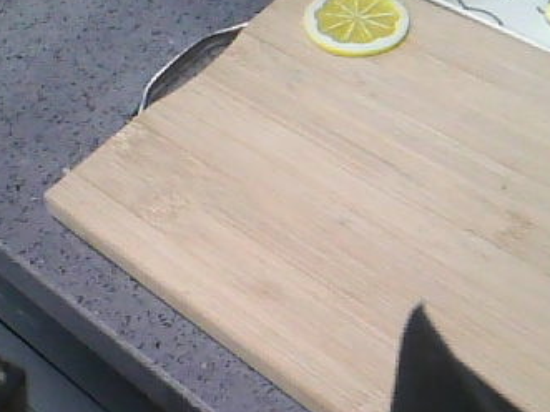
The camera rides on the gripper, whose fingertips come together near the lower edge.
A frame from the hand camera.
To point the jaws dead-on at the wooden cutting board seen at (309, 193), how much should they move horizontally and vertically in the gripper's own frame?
right: 5.4 centimeters; down: 7.1 centimeters
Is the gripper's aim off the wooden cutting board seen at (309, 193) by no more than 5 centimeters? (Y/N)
N
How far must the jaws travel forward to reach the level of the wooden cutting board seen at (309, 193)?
about 26.7 centimeters
